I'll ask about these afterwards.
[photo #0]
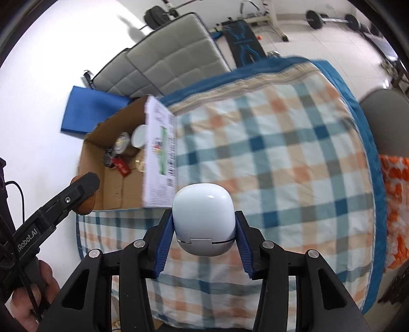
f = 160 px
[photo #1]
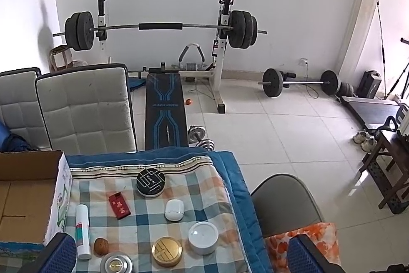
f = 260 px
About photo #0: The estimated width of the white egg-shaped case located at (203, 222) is 0.043 meters.
